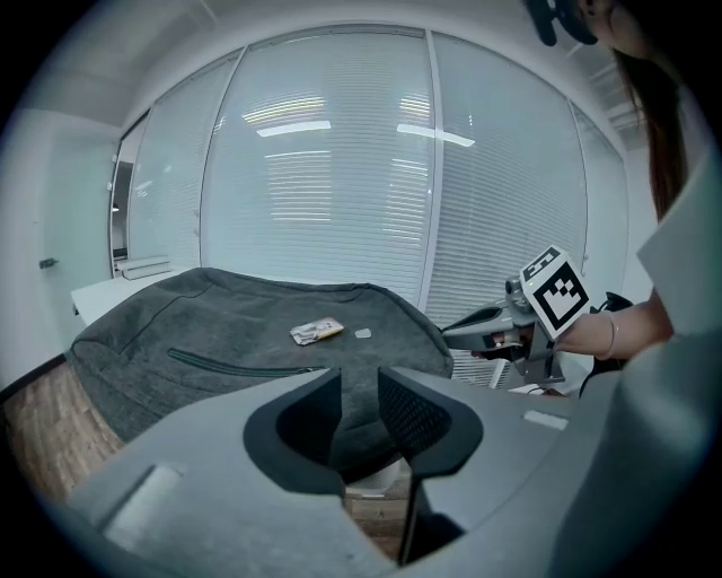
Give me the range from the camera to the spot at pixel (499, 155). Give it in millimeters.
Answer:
538 millimeters
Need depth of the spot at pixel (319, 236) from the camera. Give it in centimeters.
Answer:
66.4 centimeters
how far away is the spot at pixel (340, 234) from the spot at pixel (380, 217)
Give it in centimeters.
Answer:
17.4 centimeters
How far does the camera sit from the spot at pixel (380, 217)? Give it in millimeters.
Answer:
639 millimeters
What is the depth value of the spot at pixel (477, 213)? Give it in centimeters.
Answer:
61.3 centimeters
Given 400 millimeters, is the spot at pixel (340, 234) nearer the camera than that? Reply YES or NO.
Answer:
NO
